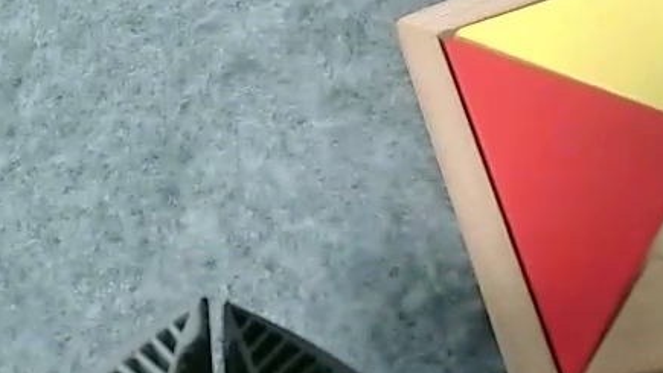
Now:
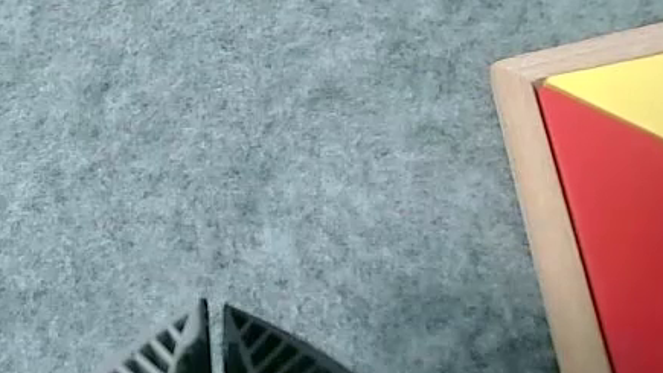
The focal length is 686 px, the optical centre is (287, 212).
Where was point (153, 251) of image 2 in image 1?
[79, 246]
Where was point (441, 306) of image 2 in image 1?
[366, 270]
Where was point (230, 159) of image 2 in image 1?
[149, 143]
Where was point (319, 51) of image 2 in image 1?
[229, 24]
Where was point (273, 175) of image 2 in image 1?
[192, 156]
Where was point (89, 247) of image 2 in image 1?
[14, 249]
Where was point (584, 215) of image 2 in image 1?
[498, 163]
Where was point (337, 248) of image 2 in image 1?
[262, 223]
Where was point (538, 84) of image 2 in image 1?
[445, 36]
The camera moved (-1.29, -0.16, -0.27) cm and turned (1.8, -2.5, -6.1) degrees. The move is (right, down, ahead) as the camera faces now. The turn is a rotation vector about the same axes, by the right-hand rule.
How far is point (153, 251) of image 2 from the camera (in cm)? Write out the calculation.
In image 1: (79, 246)
Lens distortion: small
Without the rotation = (79, 246) rotated by (-1.8, 2.5, 6.1) degrees = (107, 247)
Parallax in x = 107 - 153 = -46 px
Pixels from centre = 107 - 287 = -180 px
Depth = (focal length * move right - pixels from centre * move ahead) / parallax = (686 * (-1.29) - (-180) * (-0.27)) / (-46) = (-884.94 - 48.6) / (-46) = -933.54 / (-46) = 20.3 cm
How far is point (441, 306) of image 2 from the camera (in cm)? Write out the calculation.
In image 1: (366, 270)
Lens distortion: small
Without the rotation = (366, 270) rotated by (-1.8, 2.5, 6.1) degrees = (389, 302)
Parallax in x = 389 - 441 = -52 px
Pixels from centre = 389 - 287 = 102 px
Depth = (focal length * move right - pixels from centre * move ahead) / parallax = (686 * (-1.29) - 102 * (-0.27)) / (-52) = (-884.94 - (-27.54)) / (-52) = -857.4 / (-52) = 16.5 cm
